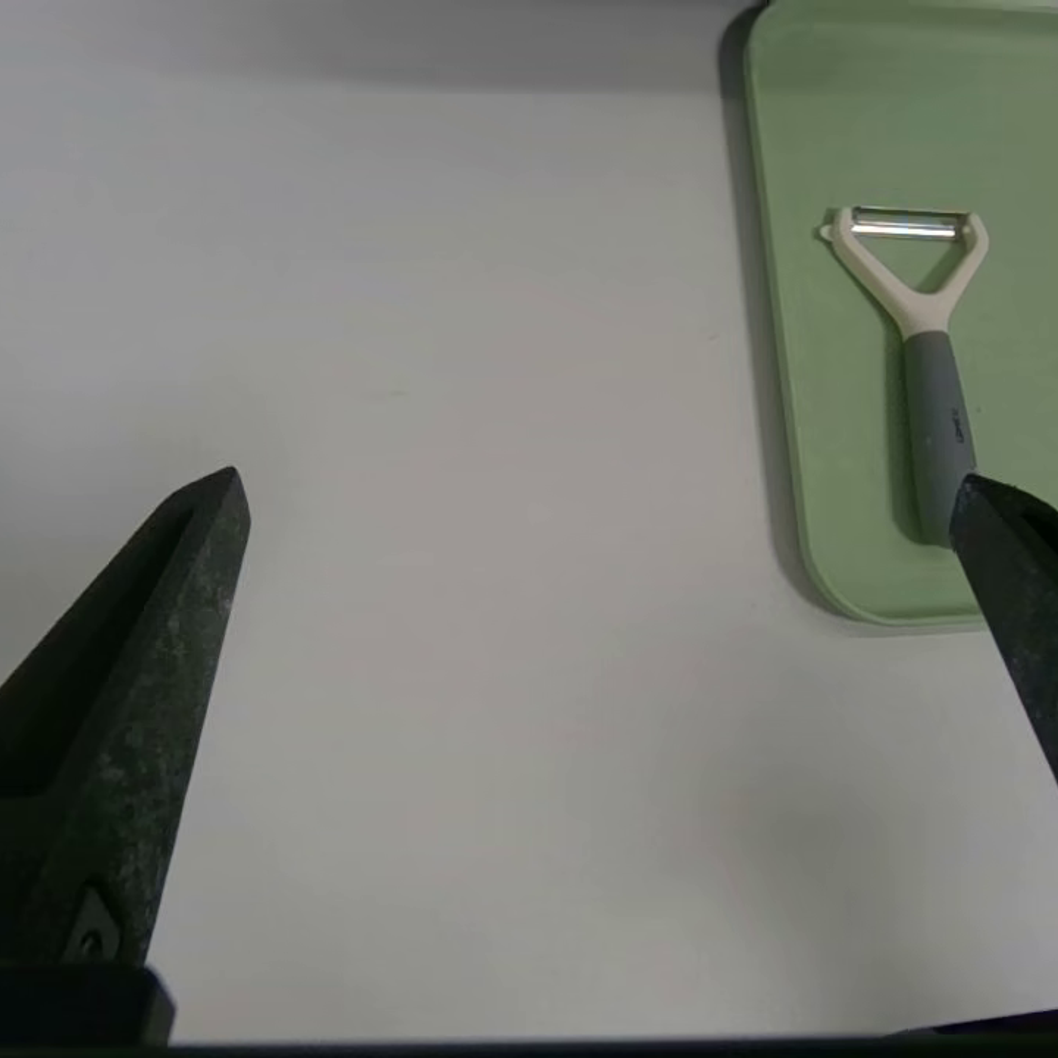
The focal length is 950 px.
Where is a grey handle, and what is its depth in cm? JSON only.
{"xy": [933, 391], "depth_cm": 36.1}
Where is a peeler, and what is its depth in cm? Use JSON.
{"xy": [920, 310], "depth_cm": 37.4}
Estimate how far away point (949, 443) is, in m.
0.353
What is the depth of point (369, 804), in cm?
31.7
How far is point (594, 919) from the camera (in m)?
0.321
